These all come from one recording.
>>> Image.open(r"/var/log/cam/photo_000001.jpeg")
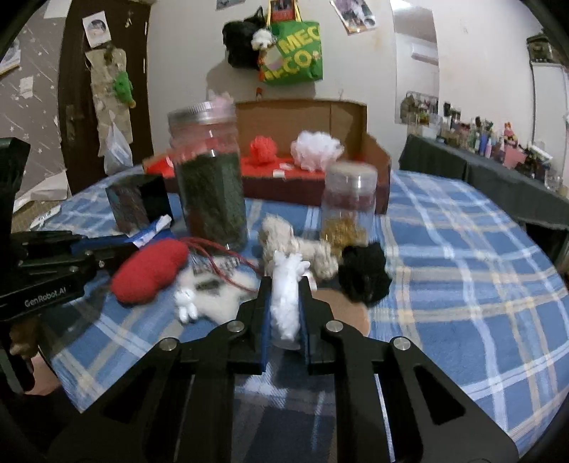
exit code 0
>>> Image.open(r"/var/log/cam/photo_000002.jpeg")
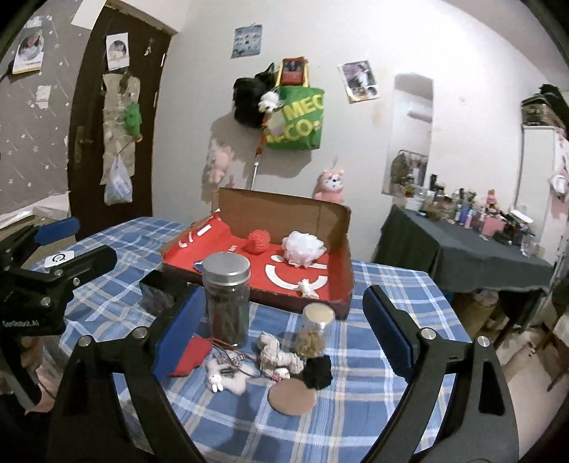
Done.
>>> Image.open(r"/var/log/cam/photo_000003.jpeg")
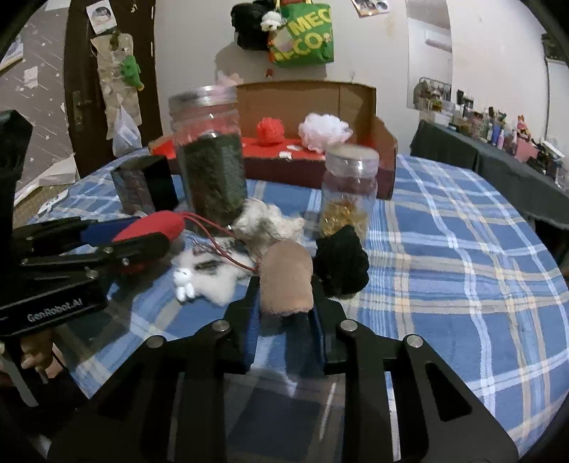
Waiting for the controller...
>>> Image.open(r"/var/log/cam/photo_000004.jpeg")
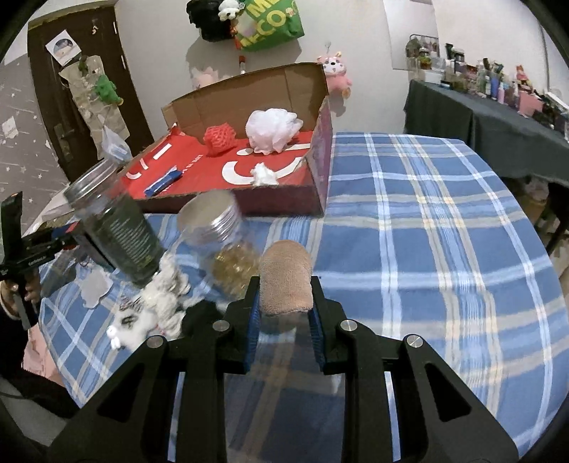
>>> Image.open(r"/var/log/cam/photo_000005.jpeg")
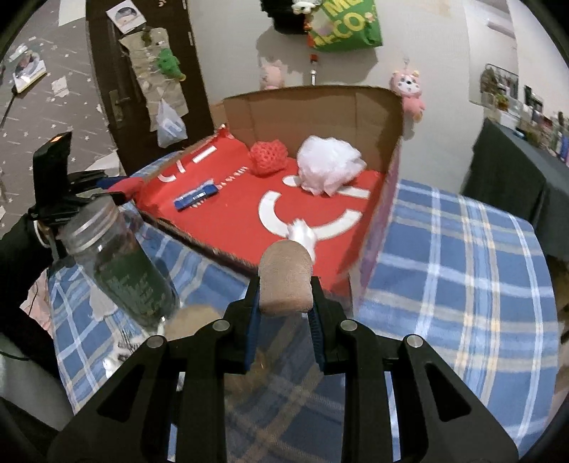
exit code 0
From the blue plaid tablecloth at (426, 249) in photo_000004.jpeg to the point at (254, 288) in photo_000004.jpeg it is 14.9 centimetres.
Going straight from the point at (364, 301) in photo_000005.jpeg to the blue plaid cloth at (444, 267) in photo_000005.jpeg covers 9.9 centimetres.
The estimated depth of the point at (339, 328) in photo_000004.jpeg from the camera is 7.2 centimetres.
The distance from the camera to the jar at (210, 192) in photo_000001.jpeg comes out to 16.1 centimetres.
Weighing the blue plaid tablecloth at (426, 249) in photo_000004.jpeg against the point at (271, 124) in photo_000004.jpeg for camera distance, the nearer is the blue plaid tablecloth at (426, 249) in photo_000004.jpeg.
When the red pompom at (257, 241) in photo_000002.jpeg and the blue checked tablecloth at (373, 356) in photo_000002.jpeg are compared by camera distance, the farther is the red pompom.
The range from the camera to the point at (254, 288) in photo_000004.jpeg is 10.3 centimetres.
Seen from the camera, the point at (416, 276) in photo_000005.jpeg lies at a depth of 18.1 centimetres.
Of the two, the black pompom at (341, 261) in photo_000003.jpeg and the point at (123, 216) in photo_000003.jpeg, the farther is the point at (123, 216) in photo_000003.jpeg.
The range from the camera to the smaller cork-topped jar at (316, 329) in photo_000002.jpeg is 23.9 centimetres.
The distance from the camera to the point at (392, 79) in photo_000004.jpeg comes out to 87.5 centimetres.
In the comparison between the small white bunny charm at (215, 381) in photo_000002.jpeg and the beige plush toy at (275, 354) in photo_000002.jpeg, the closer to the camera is the small white bunny charm.
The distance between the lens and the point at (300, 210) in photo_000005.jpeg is 28.3 centimetres.
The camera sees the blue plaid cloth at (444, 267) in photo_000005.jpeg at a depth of 18.0 centimetres.
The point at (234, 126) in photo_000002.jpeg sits 135.9 centimetres from the camera.
